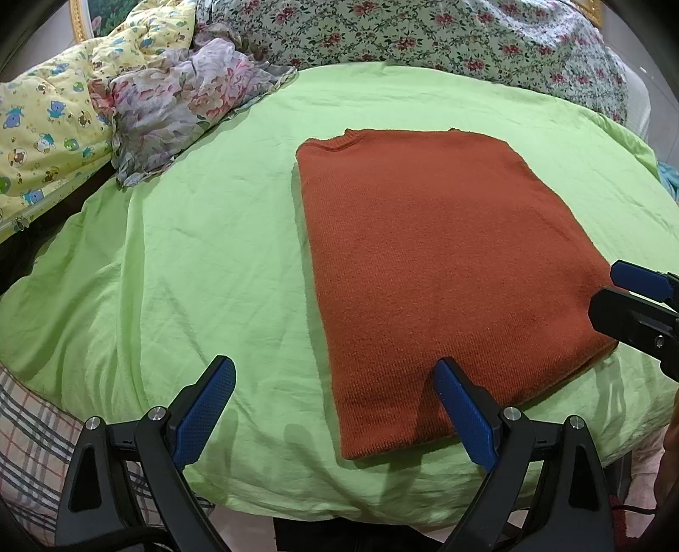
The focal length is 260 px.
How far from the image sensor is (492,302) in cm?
13.9

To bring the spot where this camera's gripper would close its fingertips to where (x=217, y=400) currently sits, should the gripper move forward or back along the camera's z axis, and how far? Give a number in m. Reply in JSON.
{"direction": "back", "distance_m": 0.038}

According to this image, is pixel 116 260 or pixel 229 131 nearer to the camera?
pixel 116 260

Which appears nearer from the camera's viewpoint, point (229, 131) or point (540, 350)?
point (540, 350)

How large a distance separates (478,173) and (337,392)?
0.228m

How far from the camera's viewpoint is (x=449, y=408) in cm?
9.5

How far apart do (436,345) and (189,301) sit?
19.4cm

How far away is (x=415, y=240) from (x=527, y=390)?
0.405 feet

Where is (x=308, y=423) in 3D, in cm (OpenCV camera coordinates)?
(-1.6, 8.4, 14.3)

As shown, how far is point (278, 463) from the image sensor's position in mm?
132

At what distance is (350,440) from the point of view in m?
0.122

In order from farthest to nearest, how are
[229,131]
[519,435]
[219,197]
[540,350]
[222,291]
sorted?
[229,131], [219,197], [222,291], [540,350], [519,435]

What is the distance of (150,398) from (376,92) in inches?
23.53

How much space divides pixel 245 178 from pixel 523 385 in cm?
34.8

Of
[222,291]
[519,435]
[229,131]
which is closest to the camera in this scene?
[519,435]

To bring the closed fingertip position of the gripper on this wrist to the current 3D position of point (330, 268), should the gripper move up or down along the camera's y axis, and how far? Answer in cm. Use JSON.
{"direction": "up", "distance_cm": 4.6}

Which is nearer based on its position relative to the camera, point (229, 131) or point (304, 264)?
point (304, 264)

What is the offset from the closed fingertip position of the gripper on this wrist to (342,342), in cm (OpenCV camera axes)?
(0.5, -0.2, 1.8)

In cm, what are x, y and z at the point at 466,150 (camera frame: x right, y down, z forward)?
(14.2, -14.5, 23.1)

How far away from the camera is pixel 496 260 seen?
15.4 centimetres

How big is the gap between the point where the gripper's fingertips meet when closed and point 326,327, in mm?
34

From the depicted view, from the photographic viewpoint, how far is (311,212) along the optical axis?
0.208m

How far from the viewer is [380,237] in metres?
0.177

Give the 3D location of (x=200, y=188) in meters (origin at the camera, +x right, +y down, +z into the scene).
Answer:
(-0.182, -0.130, 0.303)

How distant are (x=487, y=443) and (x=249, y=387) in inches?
5.68

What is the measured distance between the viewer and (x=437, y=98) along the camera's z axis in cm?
39.8

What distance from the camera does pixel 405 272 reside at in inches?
6.28
